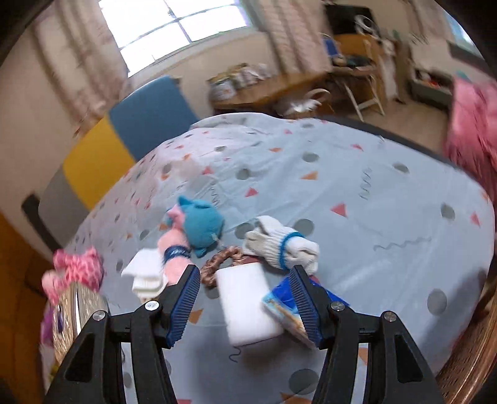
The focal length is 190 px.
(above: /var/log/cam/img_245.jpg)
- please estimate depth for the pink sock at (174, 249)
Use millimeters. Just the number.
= 288
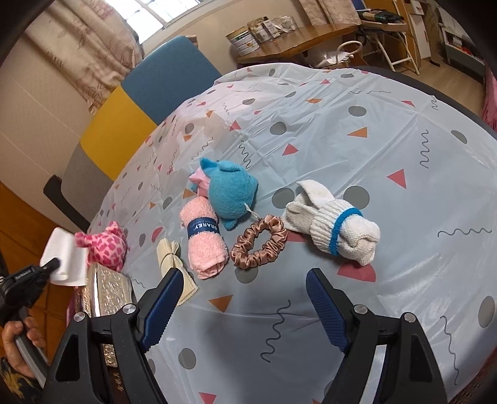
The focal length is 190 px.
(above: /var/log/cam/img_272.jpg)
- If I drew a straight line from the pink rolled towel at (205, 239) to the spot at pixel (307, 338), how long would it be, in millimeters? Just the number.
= 163
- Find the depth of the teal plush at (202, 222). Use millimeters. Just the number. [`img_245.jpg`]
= 271
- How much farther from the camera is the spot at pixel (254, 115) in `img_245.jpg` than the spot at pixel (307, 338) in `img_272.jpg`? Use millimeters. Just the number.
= 451
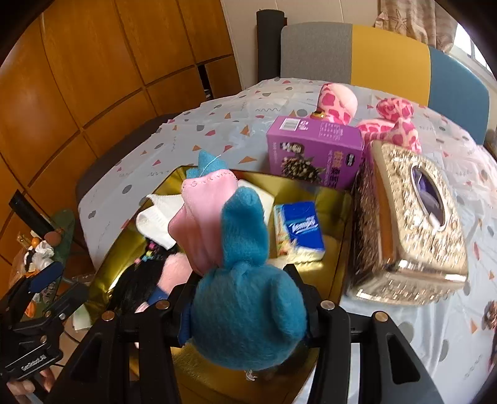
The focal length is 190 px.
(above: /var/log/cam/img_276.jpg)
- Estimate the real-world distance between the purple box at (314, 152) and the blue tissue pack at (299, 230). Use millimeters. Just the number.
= 93
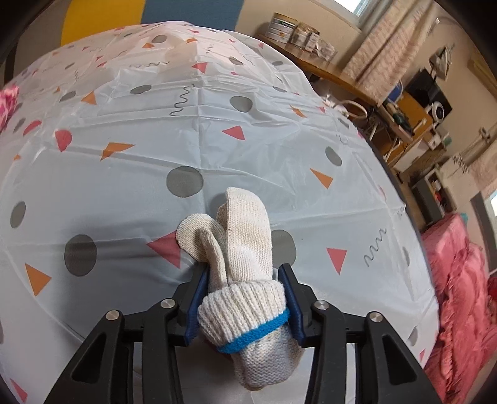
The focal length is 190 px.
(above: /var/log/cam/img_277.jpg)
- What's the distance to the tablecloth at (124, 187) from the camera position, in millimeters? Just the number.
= 129
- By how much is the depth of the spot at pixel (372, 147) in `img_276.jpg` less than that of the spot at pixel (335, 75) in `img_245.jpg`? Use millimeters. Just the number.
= 870
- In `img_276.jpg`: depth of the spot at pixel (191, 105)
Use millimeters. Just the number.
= 1011
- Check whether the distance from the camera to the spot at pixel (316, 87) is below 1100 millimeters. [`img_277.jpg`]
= yes
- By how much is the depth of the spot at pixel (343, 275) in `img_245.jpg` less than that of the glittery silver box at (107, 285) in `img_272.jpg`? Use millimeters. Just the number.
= 70
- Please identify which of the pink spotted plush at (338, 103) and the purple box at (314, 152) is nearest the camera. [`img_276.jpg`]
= purple box
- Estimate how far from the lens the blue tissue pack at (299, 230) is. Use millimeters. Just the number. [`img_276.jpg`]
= 210
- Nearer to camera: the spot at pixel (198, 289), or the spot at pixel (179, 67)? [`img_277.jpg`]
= spot at pixel (198, 289)
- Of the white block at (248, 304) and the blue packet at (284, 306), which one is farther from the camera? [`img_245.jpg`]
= white block
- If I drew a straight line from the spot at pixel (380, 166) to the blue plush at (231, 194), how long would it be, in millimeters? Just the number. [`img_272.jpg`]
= 186
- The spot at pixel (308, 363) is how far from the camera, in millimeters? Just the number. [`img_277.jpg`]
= 105
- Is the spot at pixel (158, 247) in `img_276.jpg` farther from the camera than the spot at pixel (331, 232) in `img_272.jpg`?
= yes
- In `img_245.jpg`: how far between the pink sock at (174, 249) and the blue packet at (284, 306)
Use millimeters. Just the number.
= 198
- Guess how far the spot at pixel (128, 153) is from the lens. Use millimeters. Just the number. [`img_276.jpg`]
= 556
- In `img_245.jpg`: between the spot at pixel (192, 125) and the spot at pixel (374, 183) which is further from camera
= spot at pixel (192, 125)
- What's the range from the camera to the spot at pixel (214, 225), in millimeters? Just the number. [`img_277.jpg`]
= 119
